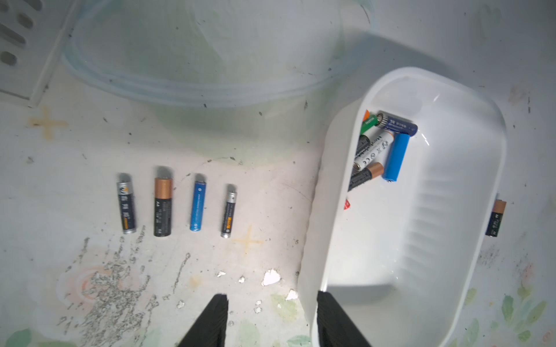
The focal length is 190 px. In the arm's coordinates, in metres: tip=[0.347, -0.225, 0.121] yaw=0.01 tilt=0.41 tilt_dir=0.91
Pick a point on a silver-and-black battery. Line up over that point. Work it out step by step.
Silver-and-black battery: at (230, 199)
Spot straight below the gripper: (245, 219)
Offset right in the picture ≈ -0.014 m
Offset up in the picture ≈ 0.023 m
Picture right, in the arm's axes = (cos(yaw), sin(yaw)) = (cos(0.01), sin(0.01)) = (1.000, 0.010)
Picture up, in the arm's axes = (-sin(yaw), cos(yaw)) = (-0.010, 1.000)
Move = offset right × picture right + offset up × picture up = -0.014 × (1.000, 0.010) + 0.023 × (-0.010, 1.000) = (-0.014, 0.023) m
New position = tip + move = (0.347, -0.225) + (-0.014, 0.023) = (0.333, -0.202) m
Length of the move = √((-0.014)² + 0.023²) = 0.027 m
Already lined up (within 0.02 m)? 0.027 ≥ 0.02, so no
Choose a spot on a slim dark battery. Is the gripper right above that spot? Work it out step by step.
Slim dark battery: at (163, 183)
Spot straight below the gripper: (245, 219)
Offset right in the picture ≈ -0.070 m
Offset up in the picture ≈ 0.040 m
Picture right, in the arm's axes = (cos(yaw), sin(yaw)) = (cos(0.01), sin(0.01)) = (1.000, 0.010)
Picture up, in the arm's axes = (-sin(yaw), cos(yaw)) = (-0.010, 1.000)
Move = offset right × picture right + offset up × picture up = -0.070 × (1.000, 0.010) + 0.040 × (-0.010, 1.000) = (-0.070, 0.039) m
New position = tip + move = (0.347, -0.225) + (-0.070, 0.039) = (0.277, -0.186) m
Length of the move = √((-0.070)² + 0.039²) = 0.080 m
Lined up (within 0.02 m)? 0.080 ≥ 0.02, so no
